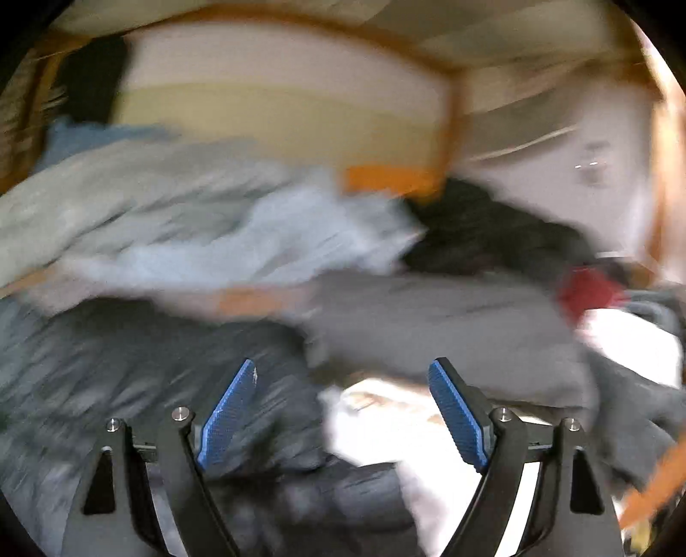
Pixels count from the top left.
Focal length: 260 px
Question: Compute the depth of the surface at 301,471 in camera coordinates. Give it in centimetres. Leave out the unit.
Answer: 15.5

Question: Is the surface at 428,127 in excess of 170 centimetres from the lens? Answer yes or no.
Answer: No

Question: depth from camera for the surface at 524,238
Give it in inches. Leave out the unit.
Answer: 19.9

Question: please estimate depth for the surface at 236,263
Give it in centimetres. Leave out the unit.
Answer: 47.4

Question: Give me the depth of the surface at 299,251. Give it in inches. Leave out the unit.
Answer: 22.3

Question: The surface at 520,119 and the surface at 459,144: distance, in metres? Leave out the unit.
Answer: 0.400

